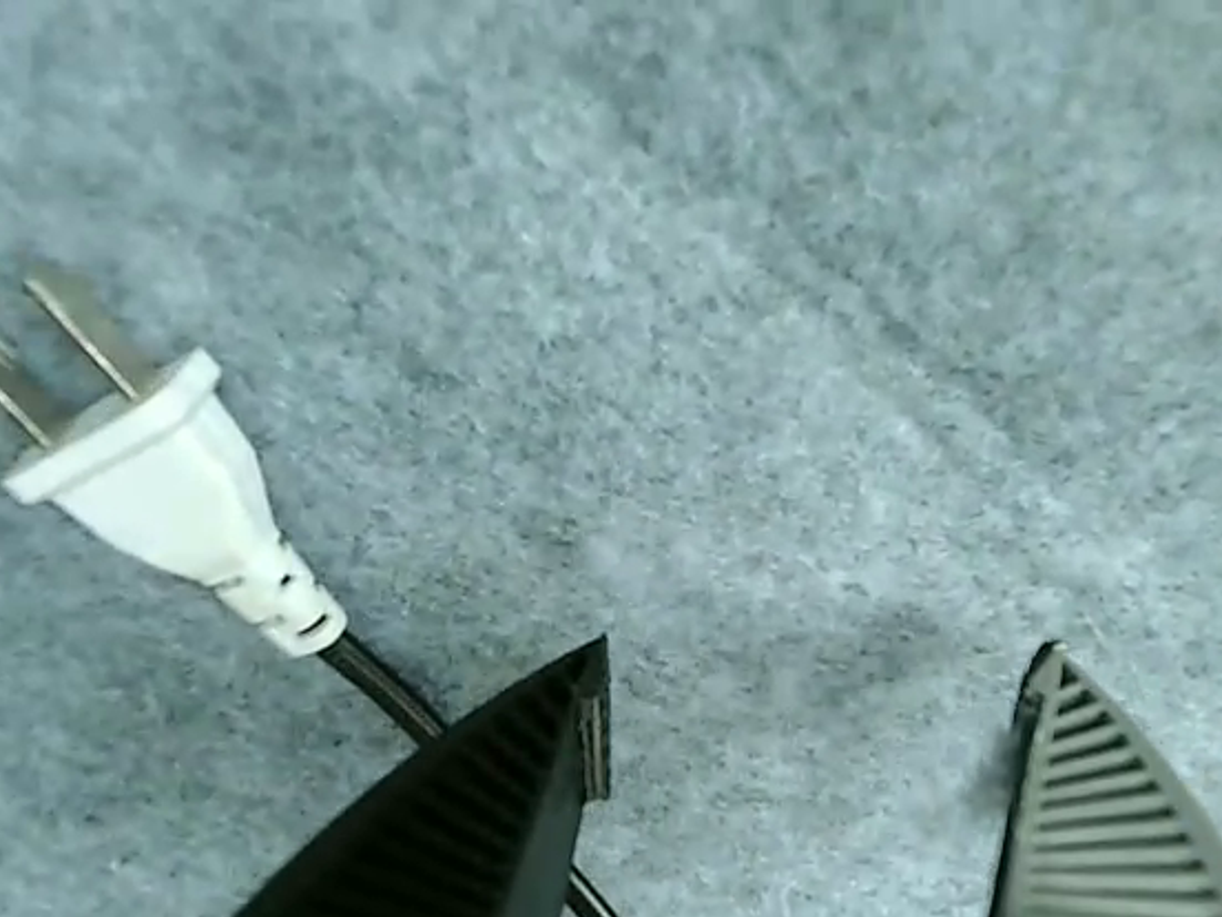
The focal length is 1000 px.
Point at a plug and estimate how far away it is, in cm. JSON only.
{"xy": [149, 466], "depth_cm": 10.8}
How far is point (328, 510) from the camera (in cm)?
12.6
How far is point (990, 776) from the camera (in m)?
0.149
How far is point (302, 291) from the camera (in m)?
0.109
